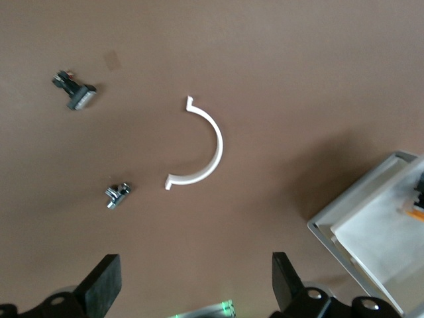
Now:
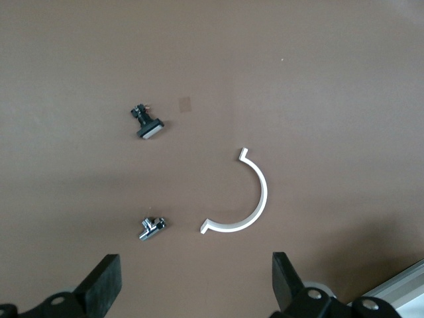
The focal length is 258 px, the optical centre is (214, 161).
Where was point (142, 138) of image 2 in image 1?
[75, 110]
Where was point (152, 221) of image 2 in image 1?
[115, 189]
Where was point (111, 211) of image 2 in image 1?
[71, 188]
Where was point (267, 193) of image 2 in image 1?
[222, 136]
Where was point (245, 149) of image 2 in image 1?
[189, 98]
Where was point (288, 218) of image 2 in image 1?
[248, 157]
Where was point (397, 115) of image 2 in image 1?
[344, 26]
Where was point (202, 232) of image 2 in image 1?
[167, 189]
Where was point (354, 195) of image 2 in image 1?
[308, 121]
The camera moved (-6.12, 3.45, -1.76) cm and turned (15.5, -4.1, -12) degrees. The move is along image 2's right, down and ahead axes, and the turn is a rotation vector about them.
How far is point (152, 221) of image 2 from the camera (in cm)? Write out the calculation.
Match in image 1: (115, 189)
Lens distortion: small
Corrected for the turn = (115, 189) rotated by (-15.5, 4.1, 12) degrees = (119, 241)
Shift in x = 119 - 152 = -33 px
Pixels from centre = 119 - 214 = -95 px
Depth = (focal length * move right - pixels from centre * move ahead) / shift = (258 * (-6.12) - (-95) * (-1.76)) / (-33) = (-1578.96 - 167.2) / (-33) = -1746.16 / (-33) = 52.9 cm
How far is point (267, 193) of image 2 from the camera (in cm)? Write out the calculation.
Match in image 1: (222, 136)
Lens distortion: small
Corrected for the turn = (222, 136) rotated by (-15.5, 4.1, 12) degrees = (238, 210)
Shift in x = 238 - 267 = -29 px
Pixels from centre = 238 - 214 = 24 px
Depth = (focal length * move right - pixels from centre * move ahead) / shift = (258 * (-6.12) - 24 * (-1.76)) / (-29) = (-1578.96 - (-42.24)) / (-29) = -1536.72 / (-29) = 53.0 cm
